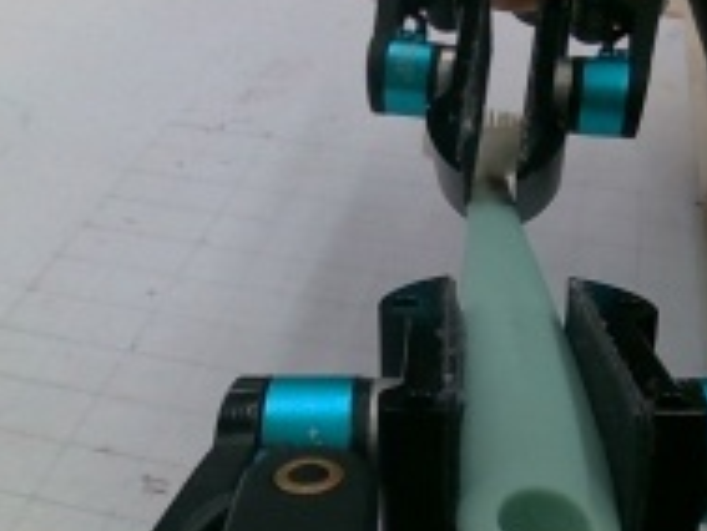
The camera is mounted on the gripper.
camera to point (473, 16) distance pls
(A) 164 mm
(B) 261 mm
A
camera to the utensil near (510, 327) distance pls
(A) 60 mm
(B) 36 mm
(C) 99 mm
C
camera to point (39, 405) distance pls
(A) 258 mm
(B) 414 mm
A
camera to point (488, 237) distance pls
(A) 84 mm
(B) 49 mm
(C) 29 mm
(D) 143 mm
D
